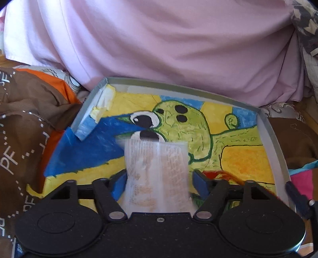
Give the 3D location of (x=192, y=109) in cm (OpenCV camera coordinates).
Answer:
(6.2, -5.3, 28.2)

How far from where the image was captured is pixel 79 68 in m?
0.25

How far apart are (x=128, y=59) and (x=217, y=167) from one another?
0.25 metres

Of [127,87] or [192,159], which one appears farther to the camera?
[127,87]

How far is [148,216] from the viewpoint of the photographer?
60mm

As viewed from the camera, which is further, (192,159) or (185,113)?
(185,113)

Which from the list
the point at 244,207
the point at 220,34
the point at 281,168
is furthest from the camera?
the point at 220,34

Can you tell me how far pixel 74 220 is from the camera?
0.165 feet

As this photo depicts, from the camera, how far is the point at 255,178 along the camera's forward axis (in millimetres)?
209

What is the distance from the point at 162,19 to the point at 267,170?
348 mm

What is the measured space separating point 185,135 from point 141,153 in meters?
0.10

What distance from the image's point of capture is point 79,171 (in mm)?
180

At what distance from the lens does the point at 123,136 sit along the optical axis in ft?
0.75

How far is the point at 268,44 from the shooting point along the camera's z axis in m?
0.25

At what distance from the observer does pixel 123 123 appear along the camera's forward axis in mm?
244

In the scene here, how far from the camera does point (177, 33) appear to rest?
235mm

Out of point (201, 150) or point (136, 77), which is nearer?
point (201, 150)

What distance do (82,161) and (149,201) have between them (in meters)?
0.12

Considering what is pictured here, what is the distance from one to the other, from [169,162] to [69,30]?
31.5 cm

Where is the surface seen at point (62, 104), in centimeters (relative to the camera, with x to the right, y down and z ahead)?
(-17.0, -5.6, 21.2)

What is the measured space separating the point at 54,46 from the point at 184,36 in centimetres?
26.8

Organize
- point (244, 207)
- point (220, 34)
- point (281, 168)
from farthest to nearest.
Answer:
1. point (220, 34)
2. point (281, 168)
3. point (244, 207)

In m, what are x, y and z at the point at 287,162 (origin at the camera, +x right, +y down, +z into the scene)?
(0.244, 0.049, 0.205)
